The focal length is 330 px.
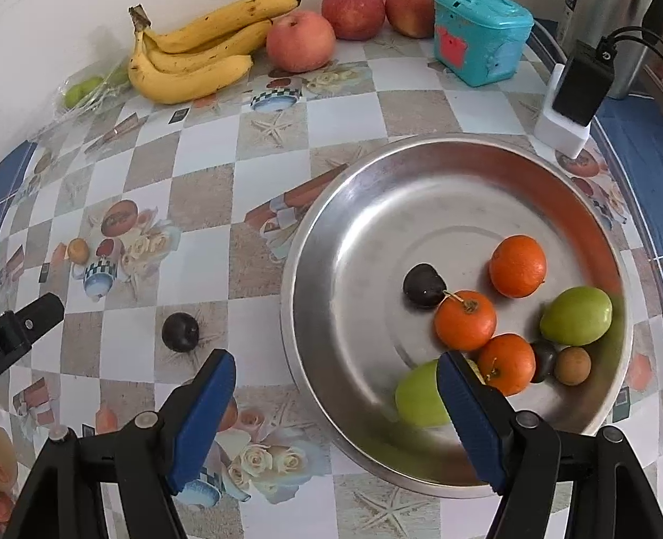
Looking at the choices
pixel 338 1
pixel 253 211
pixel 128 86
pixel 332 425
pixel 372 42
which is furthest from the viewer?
pixel 128 86

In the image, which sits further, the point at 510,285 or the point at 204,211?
the point at 204,211

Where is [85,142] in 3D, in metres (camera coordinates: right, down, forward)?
(-0.353, -0.181, 0.343)

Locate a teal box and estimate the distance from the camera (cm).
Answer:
[482,36], 20.9 cm

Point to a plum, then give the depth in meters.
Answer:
(180, 332), 0.205 meters

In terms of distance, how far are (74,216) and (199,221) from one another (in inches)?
7.61

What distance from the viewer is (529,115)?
251mm

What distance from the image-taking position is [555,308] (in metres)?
0.17

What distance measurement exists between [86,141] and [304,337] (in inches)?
16.93

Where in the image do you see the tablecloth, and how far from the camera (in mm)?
(208,244), 247 mm

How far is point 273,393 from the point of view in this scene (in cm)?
20.2

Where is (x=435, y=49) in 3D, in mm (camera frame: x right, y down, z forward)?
(110, -234, 277)

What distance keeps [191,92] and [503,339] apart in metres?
0.37

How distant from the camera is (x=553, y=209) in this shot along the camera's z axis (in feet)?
0.66

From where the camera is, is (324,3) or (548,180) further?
(324,3)

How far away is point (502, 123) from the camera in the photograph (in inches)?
9.85

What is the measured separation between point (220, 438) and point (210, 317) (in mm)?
88

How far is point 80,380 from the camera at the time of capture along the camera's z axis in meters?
0.22

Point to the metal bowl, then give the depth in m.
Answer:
(336, 233), 0.216 m

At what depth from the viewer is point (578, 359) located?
158 mm

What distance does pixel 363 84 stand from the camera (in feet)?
0.93
